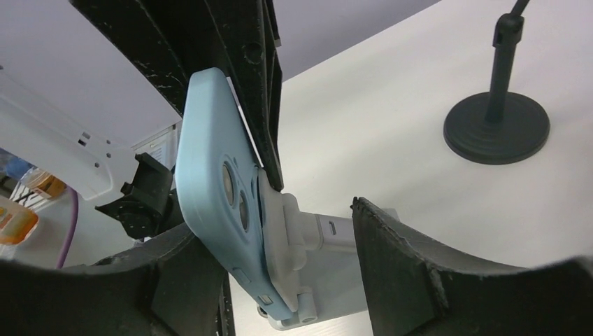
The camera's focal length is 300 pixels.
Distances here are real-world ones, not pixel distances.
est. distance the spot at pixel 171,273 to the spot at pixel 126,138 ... 71.0cm
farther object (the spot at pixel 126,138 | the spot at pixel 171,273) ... the spot at pixel 126,138
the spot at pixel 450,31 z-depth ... 52.0cm
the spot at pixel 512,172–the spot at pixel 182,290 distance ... 38.1cm
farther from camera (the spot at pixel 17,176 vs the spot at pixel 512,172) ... the spot at pixel 17,176
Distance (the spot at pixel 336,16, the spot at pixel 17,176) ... 87.5cm
